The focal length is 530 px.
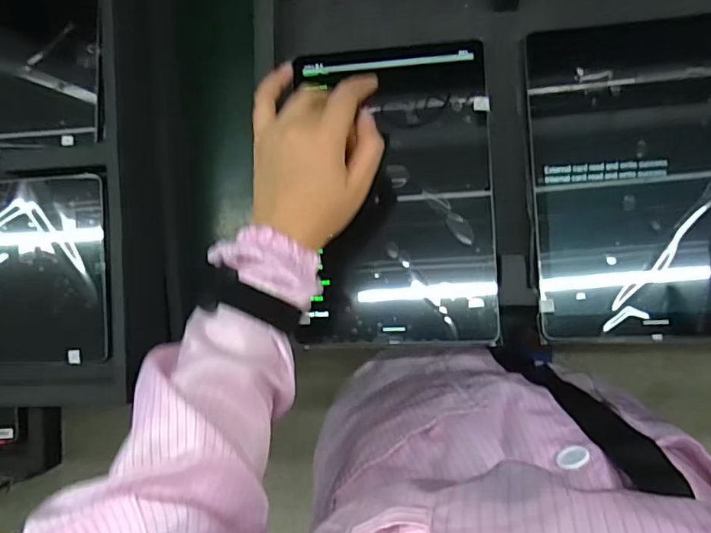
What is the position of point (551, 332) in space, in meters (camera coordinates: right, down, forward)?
(0.155, 0.052, 0.422)

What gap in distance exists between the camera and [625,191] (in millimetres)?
423

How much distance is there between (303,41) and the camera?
18.66 inches

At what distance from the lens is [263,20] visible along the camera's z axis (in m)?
0.466

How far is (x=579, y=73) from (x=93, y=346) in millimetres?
477

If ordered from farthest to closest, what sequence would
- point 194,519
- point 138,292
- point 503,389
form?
point 138,292 → point 503,389 → point 194,519

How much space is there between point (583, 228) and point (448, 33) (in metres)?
0.203

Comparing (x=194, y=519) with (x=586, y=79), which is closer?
(x=194, y=519)

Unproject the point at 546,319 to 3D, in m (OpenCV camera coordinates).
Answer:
(0.151, 0.042, 0.423)

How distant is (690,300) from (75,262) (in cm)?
54.6

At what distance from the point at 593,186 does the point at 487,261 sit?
0.103 meters

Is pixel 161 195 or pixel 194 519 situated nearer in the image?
pixel 194 519

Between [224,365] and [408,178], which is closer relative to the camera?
[224,365]

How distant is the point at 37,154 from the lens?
48.5cm

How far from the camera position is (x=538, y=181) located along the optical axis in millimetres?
434

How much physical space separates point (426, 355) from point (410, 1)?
1.193 ft

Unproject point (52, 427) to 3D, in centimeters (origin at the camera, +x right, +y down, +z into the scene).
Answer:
(-36.3, 19.2, 63.0)

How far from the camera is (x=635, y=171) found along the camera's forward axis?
0.424 m

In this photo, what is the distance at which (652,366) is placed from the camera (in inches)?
47.36

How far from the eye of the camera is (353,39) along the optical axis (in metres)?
0.476

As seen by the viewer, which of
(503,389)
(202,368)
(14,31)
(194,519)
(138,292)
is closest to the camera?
(194,519)

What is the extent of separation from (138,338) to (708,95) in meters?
0.511

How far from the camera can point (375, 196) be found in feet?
1.459
